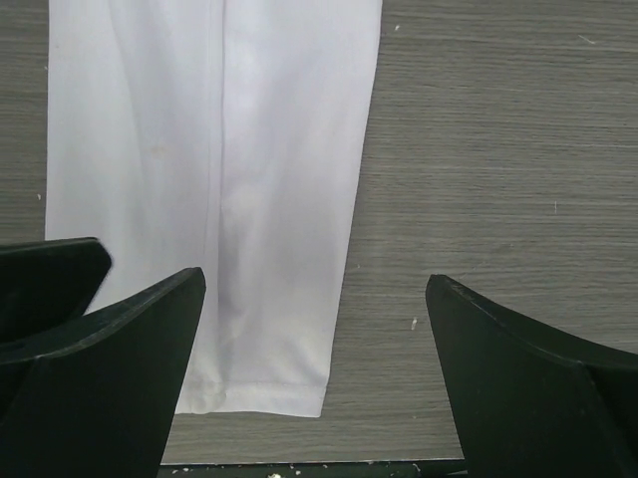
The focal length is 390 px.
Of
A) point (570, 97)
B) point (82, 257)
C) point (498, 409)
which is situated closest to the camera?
point (498, 409)

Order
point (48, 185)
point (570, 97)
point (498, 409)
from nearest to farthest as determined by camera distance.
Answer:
point (498, 409), point (48, 185), point (570, 97)

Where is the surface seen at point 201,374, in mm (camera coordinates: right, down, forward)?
(-77, 88, 252)

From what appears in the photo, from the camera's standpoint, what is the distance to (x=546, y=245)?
26.5 centimetres

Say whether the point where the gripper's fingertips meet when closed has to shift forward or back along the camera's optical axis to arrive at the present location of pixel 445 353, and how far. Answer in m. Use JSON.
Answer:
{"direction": "back", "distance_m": 0.020}

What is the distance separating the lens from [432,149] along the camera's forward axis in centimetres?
25.6

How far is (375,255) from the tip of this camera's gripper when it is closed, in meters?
0.114

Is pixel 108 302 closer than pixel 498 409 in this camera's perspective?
No

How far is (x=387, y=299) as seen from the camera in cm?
25.8

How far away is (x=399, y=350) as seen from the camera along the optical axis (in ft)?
0.855

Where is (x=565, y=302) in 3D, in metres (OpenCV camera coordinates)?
(0.170, 0.044, 0.268)

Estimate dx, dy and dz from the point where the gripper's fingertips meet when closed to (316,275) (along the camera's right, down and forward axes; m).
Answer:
(0.000, 0.006, 0.105)

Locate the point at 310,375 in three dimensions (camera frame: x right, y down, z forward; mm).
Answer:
(-7, 91, 257)

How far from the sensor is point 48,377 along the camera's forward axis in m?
0.066

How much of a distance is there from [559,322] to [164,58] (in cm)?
31.4

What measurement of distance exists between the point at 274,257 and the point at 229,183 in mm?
55

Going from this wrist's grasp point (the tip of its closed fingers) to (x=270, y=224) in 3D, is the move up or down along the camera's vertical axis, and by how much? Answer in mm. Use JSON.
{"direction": "up", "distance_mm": 27}

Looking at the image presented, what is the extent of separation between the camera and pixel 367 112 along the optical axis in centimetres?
25.1

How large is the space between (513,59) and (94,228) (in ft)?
0.962

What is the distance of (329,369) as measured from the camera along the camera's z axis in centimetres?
25.8

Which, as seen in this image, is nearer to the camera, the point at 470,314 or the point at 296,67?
the point at 470,314

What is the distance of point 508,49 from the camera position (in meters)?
0.257

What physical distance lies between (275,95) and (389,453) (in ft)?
0.817

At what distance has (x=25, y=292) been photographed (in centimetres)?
10.6

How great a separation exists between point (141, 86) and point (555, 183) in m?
0.278

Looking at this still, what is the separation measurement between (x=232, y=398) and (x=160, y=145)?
0.553 feet

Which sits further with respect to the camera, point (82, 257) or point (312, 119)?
point (312, 119)
